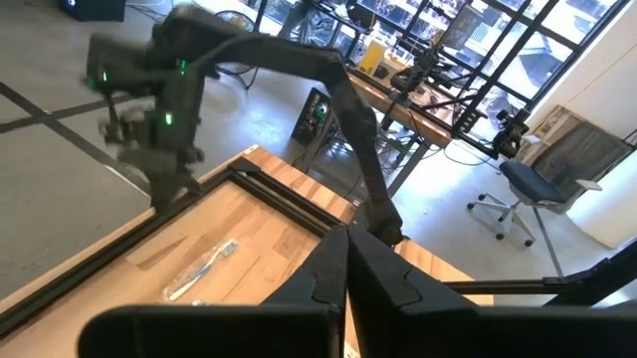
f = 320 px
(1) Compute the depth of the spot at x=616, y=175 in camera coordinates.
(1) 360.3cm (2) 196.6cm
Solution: (1)
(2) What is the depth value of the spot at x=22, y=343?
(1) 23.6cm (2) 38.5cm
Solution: (2)
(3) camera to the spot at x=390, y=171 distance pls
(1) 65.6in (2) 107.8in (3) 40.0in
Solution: (2)
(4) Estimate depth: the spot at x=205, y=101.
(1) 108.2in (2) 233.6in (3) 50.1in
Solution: (1)
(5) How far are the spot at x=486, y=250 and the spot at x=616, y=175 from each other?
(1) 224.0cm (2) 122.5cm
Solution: (1)
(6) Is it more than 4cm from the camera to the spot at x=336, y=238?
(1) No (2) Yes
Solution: (2)
